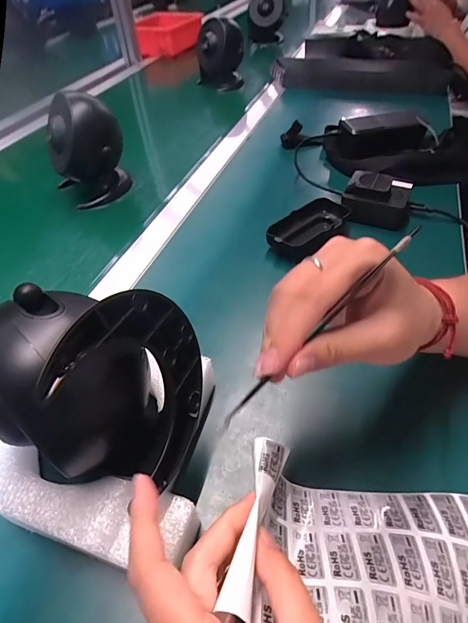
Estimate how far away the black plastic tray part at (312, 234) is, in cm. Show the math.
Edges: (274, 252), (345, 207)
Actual span ≈ 10.3 cm
Apparent span = √((345 − 274)² + (252 − 207)²) = 84 px
Focal length ≈ 370 px
Depth = focal length × actual span / apparent span = 370 × 10.3 / 84 = 45.4 cm
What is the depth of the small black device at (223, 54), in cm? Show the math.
Edges: (220, 17), (220, 91)
Actual span ≈ 17.1 cm
Apparent span = 91 − 17 = 74 px
Depth = focal length × actual span / apparent span = 370 × 17.1 / 74 = 85.5 cm
